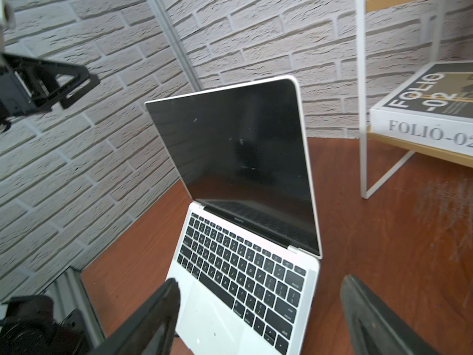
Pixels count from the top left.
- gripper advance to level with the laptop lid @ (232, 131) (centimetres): 17.7
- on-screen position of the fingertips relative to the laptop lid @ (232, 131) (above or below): below
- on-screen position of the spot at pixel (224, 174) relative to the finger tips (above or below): above
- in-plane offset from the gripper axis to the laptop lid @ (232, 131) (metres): left 0.040, up 0.023
